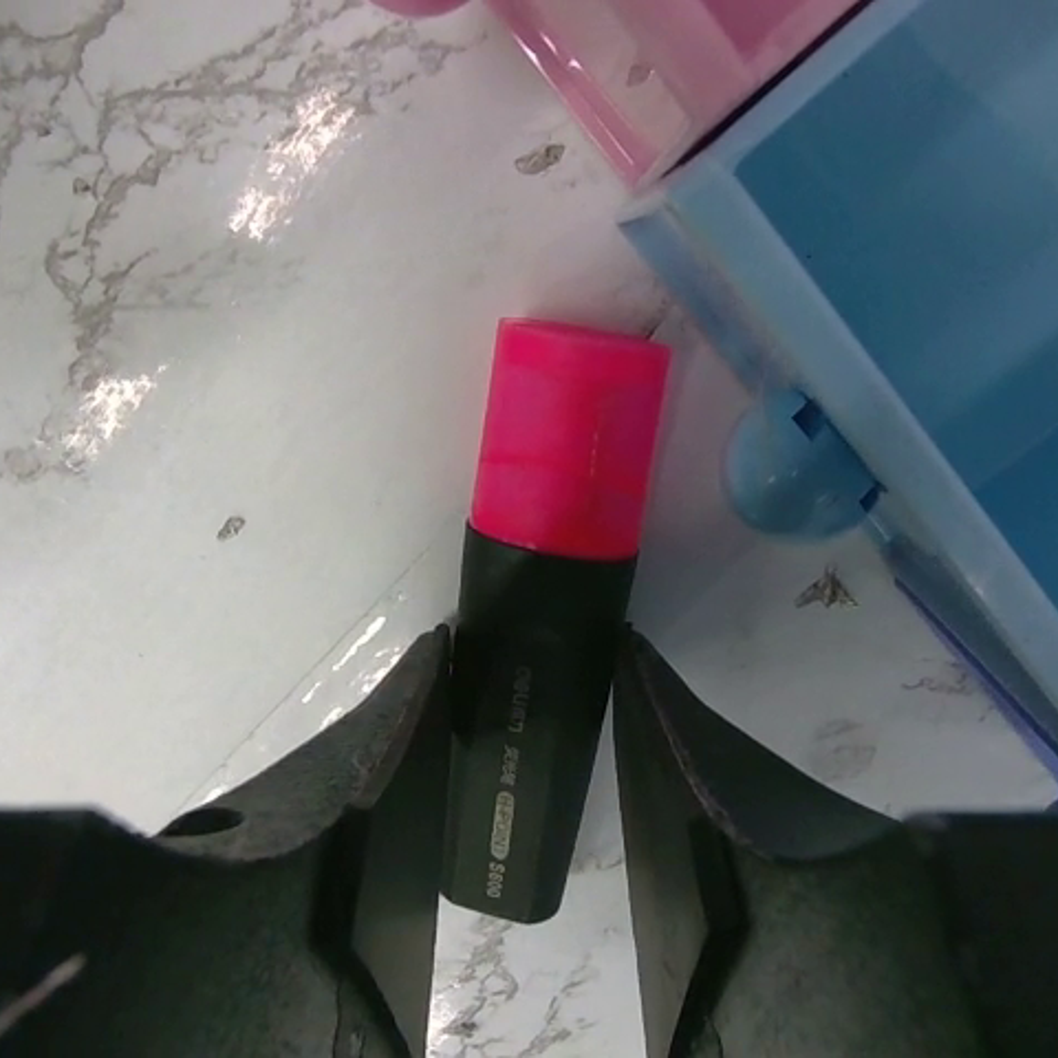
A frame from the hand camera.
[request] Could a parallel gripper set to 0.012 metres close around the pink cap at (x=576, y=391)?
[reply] No.
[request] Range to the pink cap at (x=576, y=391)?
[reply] Approx. 0.122 metres.
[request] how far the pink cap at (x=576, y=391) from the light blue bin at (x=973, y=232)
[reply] Approx. 0.064 metres.
